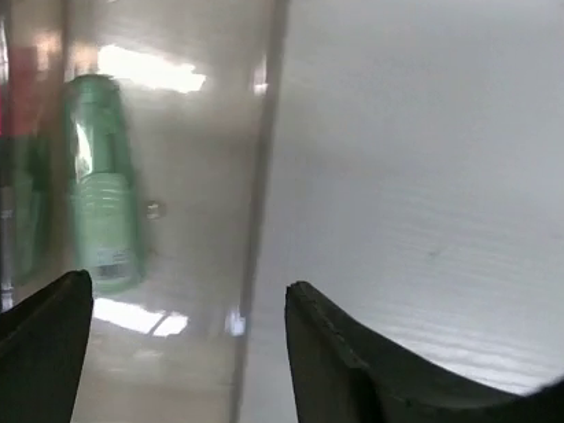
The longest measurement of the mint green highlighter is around 9.0 cm.
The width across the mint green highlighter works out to 2.5 cm.
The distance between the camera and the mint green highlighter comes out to 21.8 cm.
